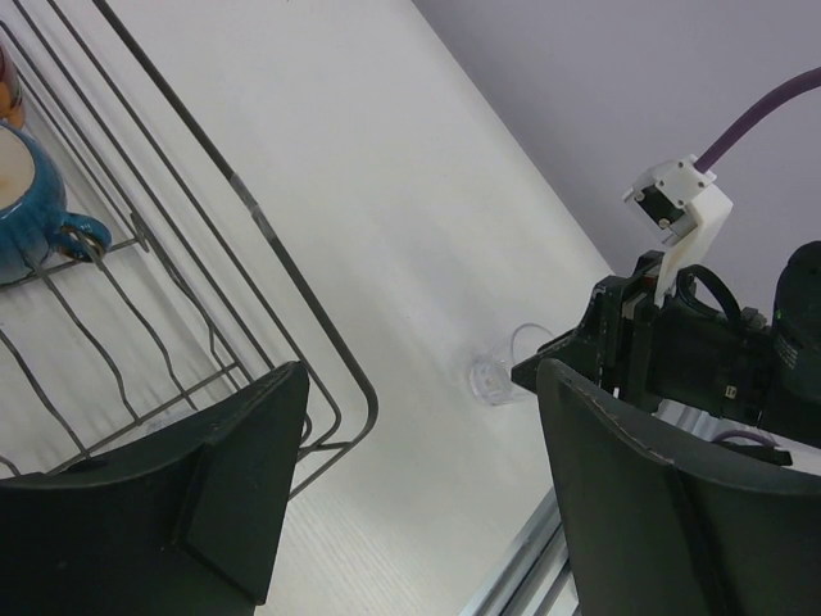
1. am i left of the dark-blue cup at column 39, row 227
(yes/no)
no
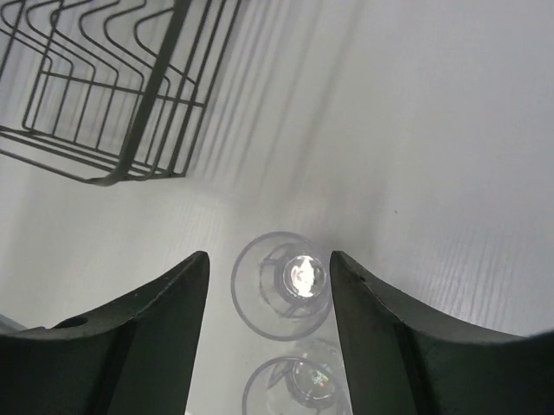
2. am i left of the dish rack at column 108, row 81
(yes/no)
no
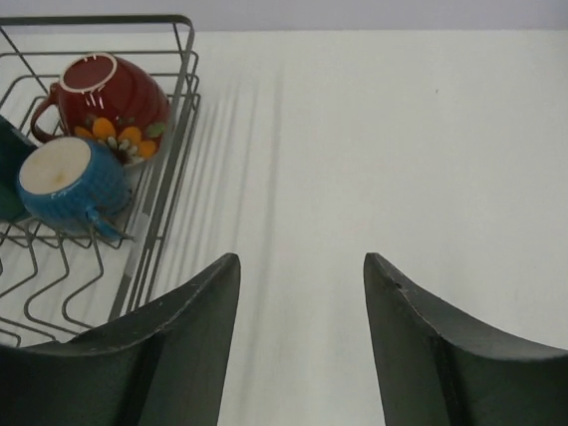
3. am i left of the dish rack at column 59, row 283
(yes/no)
no
